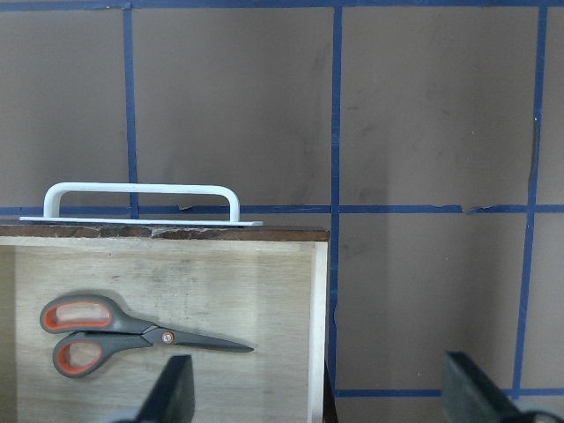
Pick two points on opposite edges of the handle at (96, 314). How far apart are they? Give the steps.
True size ≈ 3.3 cm
Opposite edges: (96, 330), (97, 295)
Size in the image = √((97 − 96)² + (330 − 295)²) = 35 px
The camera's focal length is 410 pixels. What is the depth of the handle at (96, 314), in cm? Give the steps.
Distance from the camera = focal length × true size / size in the image = 410 × 3.3 / 35 = 38.7 cm
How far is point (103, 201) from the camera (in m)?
0.495
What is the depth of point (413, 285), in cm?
50.6
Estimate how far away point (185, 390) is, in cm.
13.4
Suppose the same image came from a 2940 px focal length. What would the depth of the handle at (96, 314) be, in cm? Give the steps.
Distance from the camera = focal length × true size / size in the image = 2940 × 3.3 / 35 = 277.2 cm
